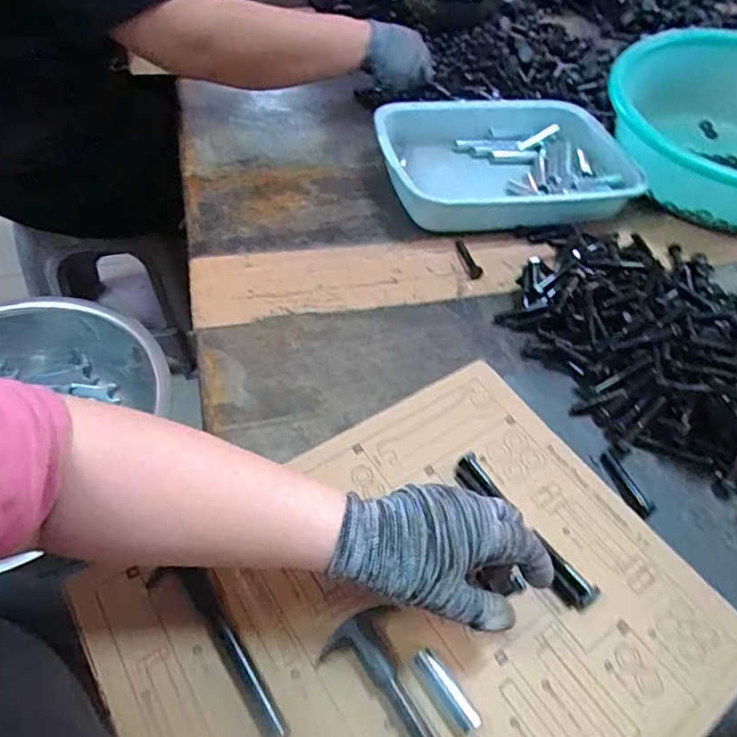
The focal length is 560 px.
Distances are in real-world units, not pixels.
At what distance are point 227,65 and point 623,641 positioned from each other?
85.9 cm

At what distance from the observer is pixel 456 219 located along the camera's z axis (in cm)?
65.9

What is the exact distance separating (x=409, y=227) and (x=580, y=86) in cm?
53.0

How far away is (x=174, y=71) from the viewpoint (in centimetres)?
87.5

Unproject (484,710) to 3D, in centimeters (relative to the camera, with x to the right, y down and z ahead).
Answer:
(7.1, 21.0, 35.0)

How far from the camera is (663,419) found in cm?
49.4

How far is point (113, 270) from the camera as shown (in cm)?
177.9

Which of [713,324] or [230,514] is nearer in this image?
[230,514]

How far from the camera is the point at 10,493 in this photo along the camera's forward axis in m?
0.26

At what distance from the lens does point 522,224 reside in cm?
68.4

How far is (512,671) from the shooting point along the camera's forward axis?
14.46 inches

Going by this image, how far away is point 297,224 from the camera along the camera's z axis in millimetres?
673

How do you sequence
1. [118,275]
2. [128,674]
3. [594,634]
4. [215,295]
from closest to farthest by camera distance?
[128,674] < [594,634] < [215,295] < [118,275]

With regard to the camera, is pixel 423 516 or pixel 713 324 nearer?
pixel 423 516

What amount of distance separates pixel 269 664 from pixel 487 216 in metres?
0.52

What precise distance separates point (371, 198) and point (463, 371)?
31.8 cm

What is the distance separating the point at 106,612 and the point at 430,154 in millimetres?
680

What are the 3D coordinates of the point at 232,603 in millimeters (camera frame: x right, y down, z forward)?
(-90, 156, 374)

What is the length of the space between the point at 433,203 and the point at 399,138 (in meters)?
0.20

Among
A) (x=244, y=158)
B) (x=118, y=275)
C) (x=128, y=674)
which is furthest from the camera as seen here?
(x=118, y=275)

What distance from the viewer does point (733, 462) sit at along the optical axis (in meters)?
0.48

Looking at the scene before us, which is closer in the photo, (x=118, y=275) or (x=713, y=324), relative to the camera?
(x=713, y=324)

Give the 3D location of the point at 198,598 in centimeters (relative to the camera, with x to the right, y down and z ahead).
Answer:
(-11.3, 15.2, 37.3)
